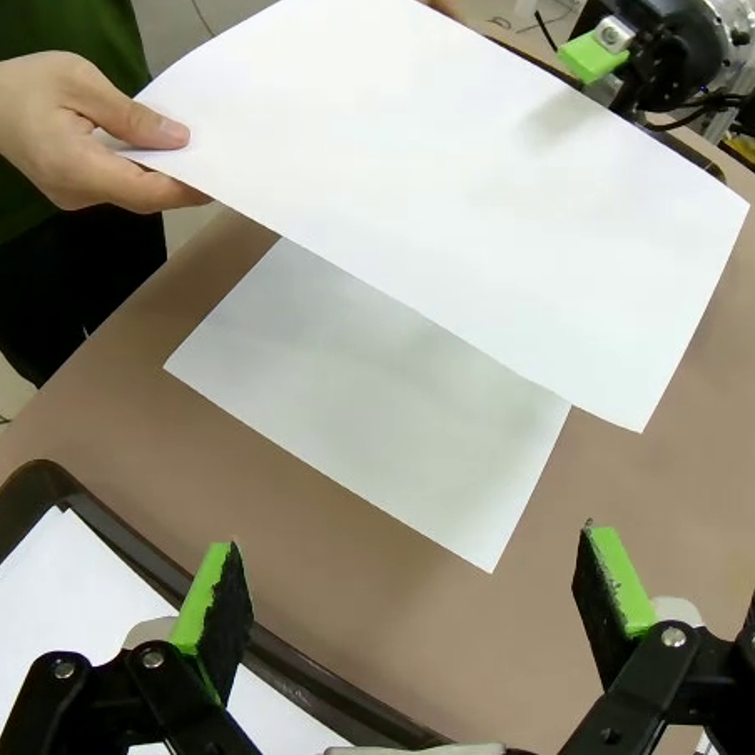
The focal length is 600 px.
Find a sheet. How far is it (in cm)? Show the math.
Pixel: (386, 403)
Edge pixels: (220, 304), (531, 490)
Apparent size = sqrt((531 - 220)^2 + (490 - 304)^2) = 362 px
Real size ≈ 29.3 cm
Depth = focal length * real size / apparent size = 600 * 29.3 / 362 = 48.6 cm
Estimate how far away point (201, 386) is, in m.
0.452
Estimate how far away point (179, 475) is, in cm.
41.6
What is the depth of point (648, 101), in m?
0.331
